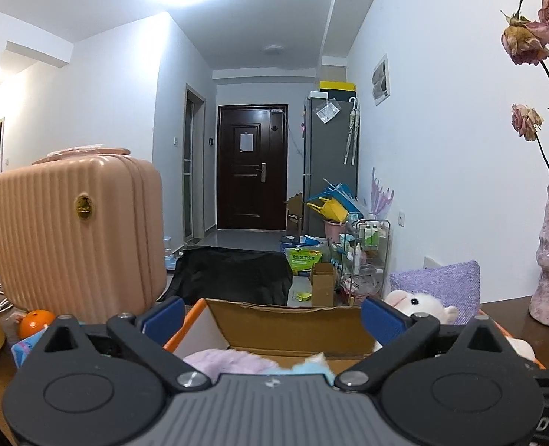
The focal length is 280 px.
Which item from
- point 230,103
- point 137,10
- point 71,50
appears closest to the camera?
point 137,10

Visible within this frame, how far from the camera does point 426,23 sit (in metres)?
1.006

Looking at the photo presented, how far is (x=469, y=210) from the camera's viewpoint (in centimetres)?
89.7

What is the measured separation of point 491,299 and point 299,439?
1028mm

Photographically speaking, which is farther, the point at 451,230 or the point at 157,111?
the point at 157,111

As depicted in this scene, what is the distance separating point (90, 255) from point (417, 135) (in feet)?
5.186

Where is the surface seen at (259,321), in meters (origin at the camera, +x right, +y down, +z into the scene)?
(-0.017, 0.110, 0.300)

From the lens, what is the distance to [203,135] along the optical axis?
383.0cm

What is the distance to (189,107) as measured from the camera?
3.453 m

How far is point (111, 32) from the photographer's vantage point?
213.8cm

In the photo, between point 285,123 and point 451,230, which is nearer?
point 451,230

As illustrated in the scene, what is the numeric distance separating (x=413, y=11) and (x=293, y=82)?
3301 millimetres

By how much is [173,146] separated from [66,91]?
5.112 feet

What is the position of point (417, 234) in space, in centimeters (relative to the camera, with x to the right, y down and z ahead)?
(79.1, 5.9, 139.7)

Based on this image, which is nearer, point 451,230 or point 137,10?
point 451,230

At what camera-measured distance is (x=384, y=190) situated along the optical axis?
196.2 cm

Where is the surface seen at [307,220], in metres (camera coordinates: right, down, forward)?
(0.349, -0.026, 2.945)

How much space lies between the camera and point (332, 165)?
109.92 inches

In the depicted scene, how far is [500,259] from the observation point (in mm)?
693

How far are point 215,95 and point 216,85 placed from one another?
0.192 meters

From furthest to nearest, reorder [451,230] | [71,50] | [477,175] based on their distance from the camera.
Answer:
1. [71,50]
2. [451,230]
3. [477,175]

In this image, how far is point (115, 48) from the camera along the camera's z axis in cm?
217.3

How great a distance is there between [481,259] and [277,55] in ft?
12.363
